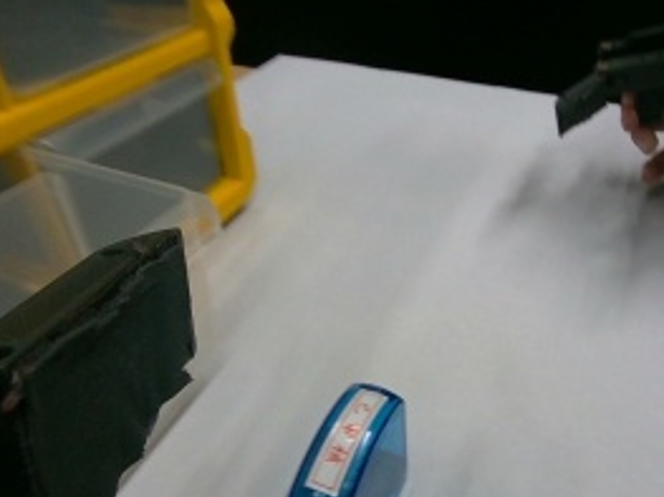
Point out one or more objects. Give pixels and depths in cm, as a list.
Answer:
- stamp (347, 460): 16.7 cm

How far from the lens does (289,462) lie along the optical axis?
0.23 metres

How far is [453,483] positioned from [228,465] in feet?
0.30

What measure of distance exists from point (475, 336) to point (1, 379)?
24.5cm

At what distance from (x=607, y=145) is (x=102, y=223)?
0.38 m

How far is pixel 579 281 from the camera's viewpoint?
304 mm

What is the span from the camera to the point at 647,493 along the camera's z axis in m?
0.21

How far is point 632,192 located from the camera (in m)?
0.37

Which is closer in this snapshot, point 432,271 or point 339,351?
point 339,351

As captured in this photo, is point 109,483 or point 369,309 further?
point 369,309

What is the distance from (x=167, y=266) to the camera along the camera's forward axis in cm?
8.8

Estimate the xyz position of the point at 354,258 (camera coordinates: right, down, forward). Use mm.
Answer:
(15, 6, 335)

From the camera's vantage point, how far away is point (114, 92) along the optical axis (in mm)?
270

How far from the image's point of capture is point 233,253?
34.7cm

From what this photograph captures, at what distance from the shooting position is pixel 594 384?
0.25 metres

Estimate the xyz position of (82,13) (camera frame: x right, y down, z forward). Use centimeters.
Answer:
(-10.7, -10.2, 25.1)

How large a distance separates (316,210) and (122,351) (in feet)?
1.00

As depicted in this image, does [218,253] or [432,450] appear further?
[218,253]
